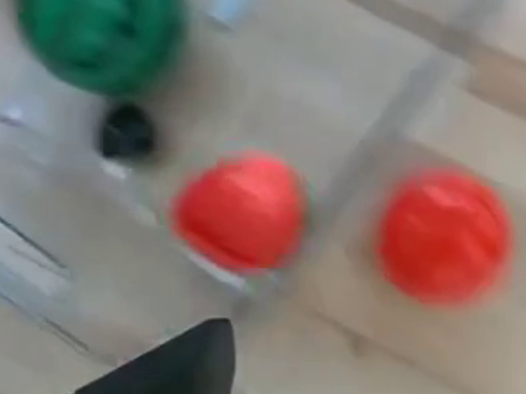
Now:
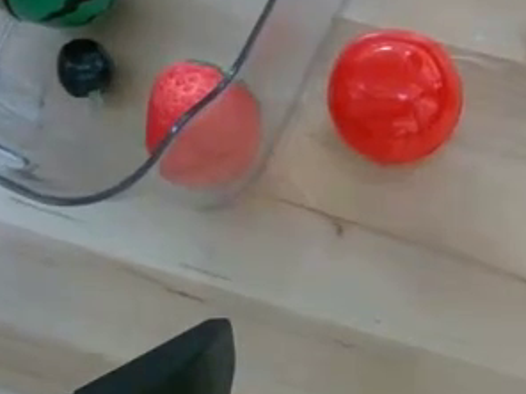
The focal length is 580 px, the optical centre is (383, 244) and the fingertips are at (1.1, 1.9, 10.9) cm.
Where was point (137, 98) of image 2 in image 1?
[175, 172]
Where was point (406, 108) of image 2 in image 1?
[455, 251]
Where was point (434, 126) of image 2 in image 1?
[478, 274]
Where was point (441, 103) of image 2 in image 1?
[490, 254]
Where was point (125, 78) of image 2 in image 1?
[164, 150]
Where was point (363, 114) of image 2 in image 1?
[411, 247]
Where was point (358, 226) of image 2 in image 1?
[379, 348]
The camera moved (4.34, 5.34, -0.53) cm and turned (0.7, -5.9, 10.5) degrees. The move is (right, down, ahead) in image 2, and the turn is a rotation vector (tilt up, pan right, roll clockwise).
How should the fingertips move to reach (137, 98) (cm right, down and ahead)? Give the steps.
In image 1: (175, 172)
Lens distortion: small
With the camera's turn undone = (175, 172) rotated by (-0.7, 5.9, -10.5) degrees = (232, 214)
Disparity in y = 214 - 98 = 116 px
Pixels from centre = 214 - 244 = -30 px
Depth = (focal length × move down - pixels from centre × move ahead) / disparity = (580 × 5.34 - (-30) × (-0.53)) / 116 = (3097.2 - 15.9) / 116 = 3081.3 / 116 = 26.6 cm
Right of the camera ≈ -11.4 cm
Down from the camera ≈ -6.8 cm
Offset = (right, down, depth) - fingertips = (-11.4, -6.8, 26.6) - (1.1, 1.9, 10.9) = (-12.5, -8.7, 15.7) cm
Between the fingers? no
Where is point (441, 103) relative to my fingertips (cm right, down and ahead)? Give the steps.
In image 1: (490, 254)
Lens distortion: small
With the camera's turn undone = (490, 254) rotated by (-0.7, 5.9, -10.5) degrees = (554, 236)
Disparity in y = 236 - 103 = 133 px
Pixels from centre = 236 - 244 = -8 px
Depth = (focal length × move down - pixels from centre × move ahead) / disparity = (580 × 5.34 - (-8) × (-0.53)) / 133 = (3097.2 - 4.24) / 133 = 3092.96 / 133 = 23.3 cm
Right of the camera = (x - centre x) × depth / focal length = (441 - 383) × 23.3 / 580 = 2.3 cm
Down from the camera = (y - centre y) × depth / focal length = (103 - 244) × 23.3 / 580 = -5.7 cm
Offset = (right, down, depth) - fingertips = (2.3, -5.7, 23.3) - (1.1, 1.9, 10.9) = (1.2, -7.6, 12.4) cm
Between the fingers? no
